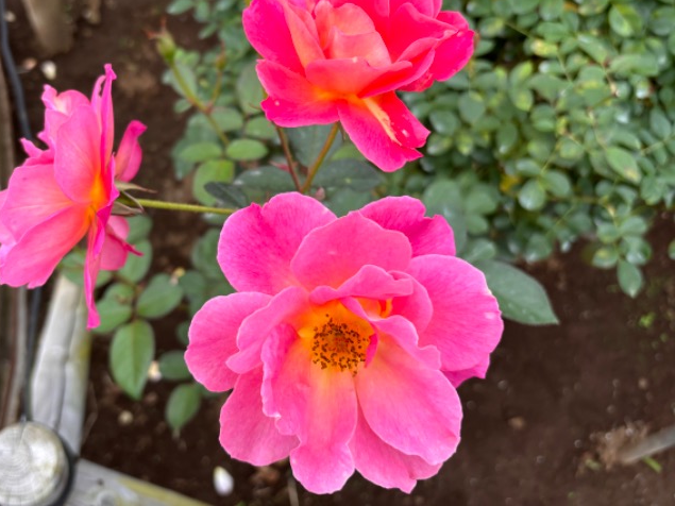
Pick the farther one: the green leaf at (132, 356) or the thorny stem at (181, 206).
=> That's the green leaf.
Give an estimate of the distance between the green leaf at (132, 356) and the pink rose bloom at (342, 340). No need to be exact.
=> Just about 20 cm.
width of the pink rose bloom at (342, 340)? No need to be exact.
=> I'd estimate 9 cm.
Grasp planning: width of the green leaf at (132, 356)? No need to be exact.
=> Best guess: 2 cm.
how big is the green leaf at (132, 356) lengthwise
No need to be exact.
=> 4 cm end to end.
